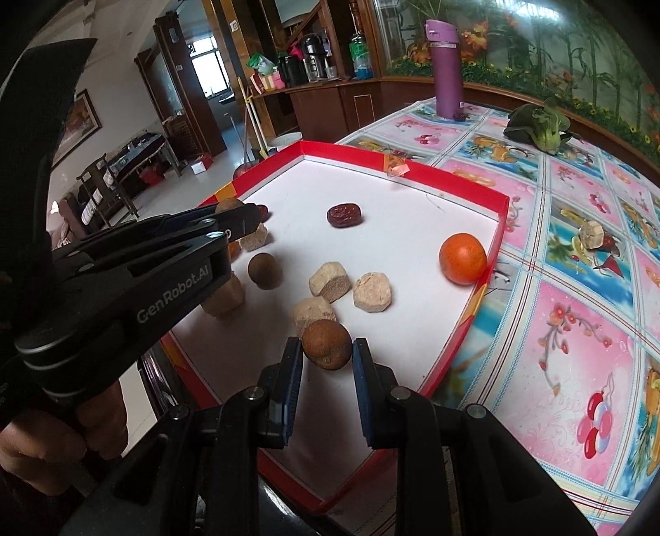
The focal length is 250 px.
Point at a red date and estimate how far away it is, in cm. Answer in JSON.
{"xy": [347, 215], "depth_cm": 20.4}
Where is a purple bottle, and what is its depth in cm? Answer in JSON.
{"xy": [452, 81], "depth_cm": 33.9}
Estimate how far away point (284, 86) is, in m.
1.35
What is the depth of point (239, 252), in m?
0.22
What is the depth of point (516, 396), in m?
0.11
